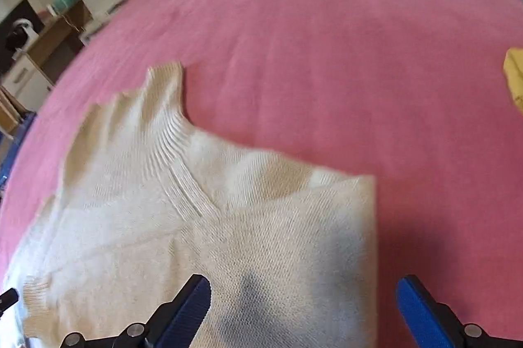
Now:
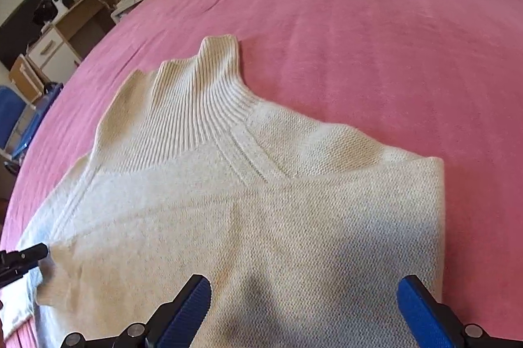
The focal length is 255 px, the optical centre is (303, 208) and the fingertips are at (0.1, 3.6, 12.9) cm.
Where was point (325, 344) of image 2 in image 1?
out of view
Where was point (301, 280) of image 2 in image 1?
[233, 310]
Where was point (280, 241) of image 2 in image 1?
[213, 274]
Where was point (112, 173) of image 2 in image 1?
[76, 210]
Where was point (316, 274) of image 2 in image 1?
[247, 305]
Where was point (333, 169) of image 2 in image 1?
[259, 198]
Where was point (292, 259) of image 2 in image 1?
[224, 291]
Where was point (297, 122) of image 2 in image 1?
[226, 152]
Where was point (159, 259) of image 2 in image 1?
[118, 293]
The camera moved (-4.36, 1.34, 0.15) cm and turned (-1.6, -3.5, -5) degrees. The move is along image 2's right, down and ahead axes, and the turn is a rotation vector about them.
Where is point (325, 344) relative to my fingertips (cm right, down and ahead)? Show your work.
In image 1: out of view, so can't triangulate
Depth by eye ≈ 13.6 cm
Right of the camera ≈ 1.3 cm
Down from the camera ≈ 8.2 cm
From the fingertips = (right, down, depth) − fingertips = (1.3, 8.2, 13.6) − (0.1, 3.6, 12.9) = (1.2, 4.6, 0.7) cm
Between the fingers? no
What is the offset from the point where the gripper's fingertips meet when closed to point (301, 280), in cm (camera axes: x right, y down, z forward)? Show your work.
In image 1: (233, 310)
Lens distortion: too large to triangulate
Depth by eye ≈ 15.4 cm
Right of the camera ≈ -0.1 cm
Down from the camera ≈ 4.5 cm
From the fingertips = (right, down, depth) − fingertips = (-0.1, 4.5, 15.4) − (0.1, 3.6, 12.9) = (-0.2, 0.9, 2.5) cm
Between the fingers? no
